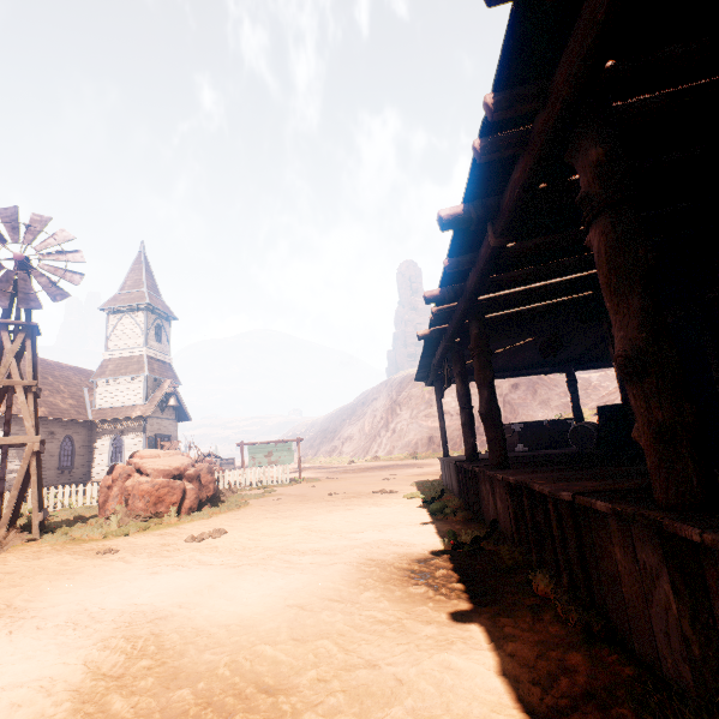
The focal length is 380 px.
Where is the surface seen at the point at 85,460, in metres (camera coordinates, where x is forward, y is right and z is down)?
(25.73, -18.73, 6.94)

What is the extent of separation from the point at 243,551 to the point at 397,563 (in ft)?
9.21

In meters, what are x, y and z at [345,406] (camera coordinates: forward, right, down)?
(74.19, -2.83, 9.21)

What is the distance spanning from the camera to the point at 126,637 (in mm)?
3299

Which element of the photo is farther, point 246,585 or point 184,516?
point 184,516

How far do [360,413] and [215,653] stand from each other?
64.6 metres

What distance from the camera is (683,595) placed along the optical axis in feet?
6.43

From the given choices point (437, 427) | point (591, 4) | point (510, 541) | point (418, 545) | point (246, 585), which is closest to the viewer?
point (591, 4)

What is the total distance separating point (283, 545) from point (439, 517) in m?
3.01

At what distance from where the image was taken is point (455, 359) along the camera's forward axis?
29.1ft

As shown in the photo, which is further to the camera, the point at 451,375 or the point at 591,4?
the point at 451,375

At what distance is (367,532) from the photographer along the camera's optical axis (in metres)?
6.64

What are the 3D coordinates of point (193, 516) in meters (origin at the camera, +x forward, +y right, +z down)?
(10.13, -4.45, 4.24)

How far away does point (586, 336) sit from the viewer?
1092cm

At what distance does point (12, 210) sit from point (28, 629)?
1074 cm

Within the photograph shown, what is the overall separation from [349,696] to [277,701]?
0.44 metres

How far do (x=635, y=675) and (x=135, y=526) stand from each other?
9926 millimetres

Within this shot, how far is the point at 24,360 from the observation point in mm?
26642

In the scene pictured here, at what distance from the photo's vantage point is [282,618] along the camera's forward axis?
11.3 ft

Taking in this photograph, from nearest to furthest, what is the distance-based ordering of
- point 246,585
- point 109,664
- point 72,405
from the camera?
point 109,664
point 246,585
point 72,405

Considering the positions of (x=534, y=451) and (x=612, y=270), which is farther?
(x=534, y=451)

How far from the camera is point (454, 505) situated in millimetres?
8225

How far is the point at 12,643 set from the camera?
133 inches
